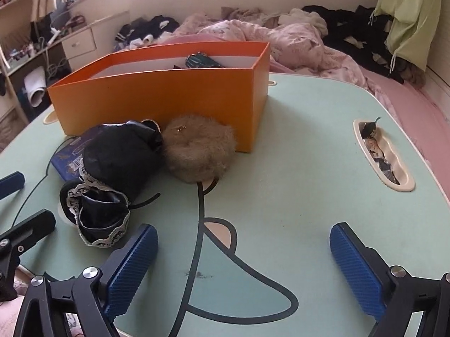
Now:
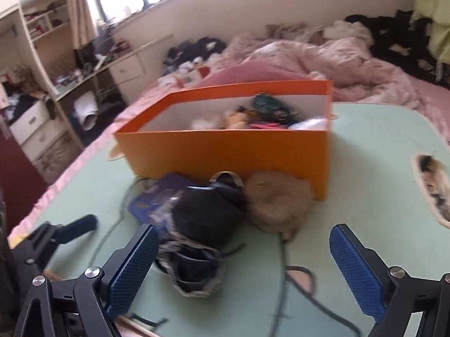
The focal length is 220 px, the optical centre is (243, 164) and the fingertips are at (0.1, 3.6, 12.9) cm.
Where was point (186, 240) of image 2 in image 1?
[94, 181]
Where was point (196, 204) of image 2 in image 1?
[107, 141]
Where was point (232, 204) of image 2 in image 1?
[145, 144]
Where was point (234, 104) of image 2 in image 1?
[170, 65]
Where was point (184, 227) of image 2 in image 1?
[92, 167]
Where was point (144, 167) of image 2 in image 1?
[73, 125]
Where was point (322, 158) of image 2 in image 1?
[249, 106]
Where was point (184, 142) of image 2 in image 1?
[108, 90]
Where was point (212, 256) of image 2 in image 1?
[119, 200]
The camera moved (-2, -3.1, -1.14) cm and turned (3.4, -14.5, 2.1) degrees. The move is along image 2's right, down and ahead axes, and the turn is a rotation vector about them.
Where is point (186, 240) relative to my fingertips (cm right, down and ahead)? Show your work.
Match in image 1: (94, 181)
Lens distortion: significant, but it mostly cancels in the depth
Corrected for the turn = (94, 181) rotated by (-3.4, 14.5, -2.1) degrees = (165, 195)
Shift in y = 195 - 240 = -45 px
Pixels from centre = 195 - 164 = 31 px
Depth = (focal length * move down - pixels from centre * move ahead) / shift = (220 * (-3.1) - 31 * (-1.14)) / (-45) = (-682 - (-35.34)) / (-45) = -646.66 / (-45) = 14.4 cm
Right of the camera ~ -4.0 cm
Down from the camera ~ 5.3 cm
From the fingertips = (right, down, depth) - fingertips = (-4.0, 5.3, 14.4) - (0.1, 3.6, 12.9) = (-4.1, 1.7, 1.5) cm
If I closed now, would that point be between the fingertips? no
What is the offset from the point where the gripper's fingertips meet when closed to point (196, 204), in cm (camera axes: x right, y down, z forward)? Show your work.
Match in image 1: (107, 141)
Lens distortion: significant, but it mostly cancels in the depth
Corrected for the turn = (107, 141) rotated by (-3.4, 14.5, -2.1) degrees = (175, 159)
Shift in y = 159 - 204 = -45 px
Pixels from centre = 159 - 164 = -5 px
Depth = (focal length * move down - pixels from centre * move ahead) / shift = (220 * (-3.1) - (-5) * (-1.14)) / (-45) = (-682 - 5.7) / (-45) = -687.7 / (-45) = 15.3 cm
Right of the camera = (x - centre x) * depth / focal length = (196 - 243) * 15.3 / 220 = -3.3 cm
Down from the camera = (y - centre y) * depth / focal length = (204 - 164) * 15.3 / 220 = 2.8 cm
From the fingertips = (right, down, depth) - fingertips = (-3.3, 2.8, 15.3) - (0.1, 3.6, 12.9) = (-3.4, -0.8, 2.4) cm
If I closed now, would that point be between the fingertips? no
